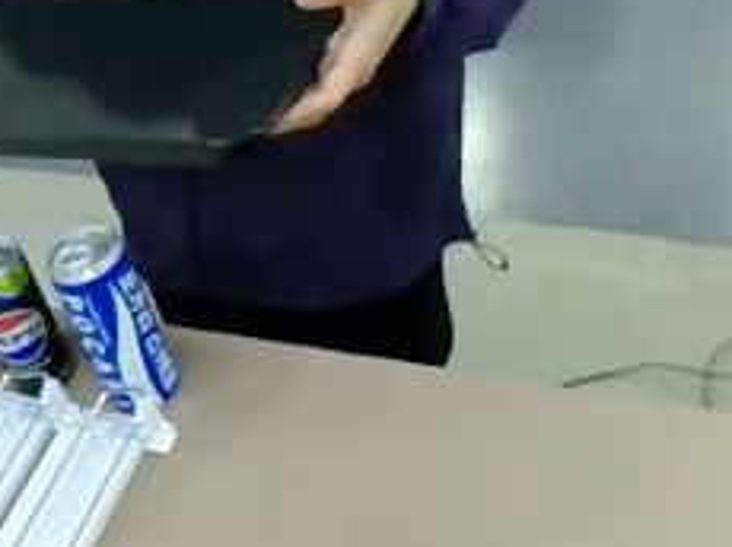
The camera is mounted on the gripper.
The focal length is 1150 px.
Q1. If I push the black tray at [109, 55] from its right side, will it move away from the centre or toward the centre of the photo?
a) away from the centre
b) toward the centre
A1. a)

Q2. Does the part of the black tray at [109, 55] fall inside the right half of the frame?
a) yes
b) no
A2. b)

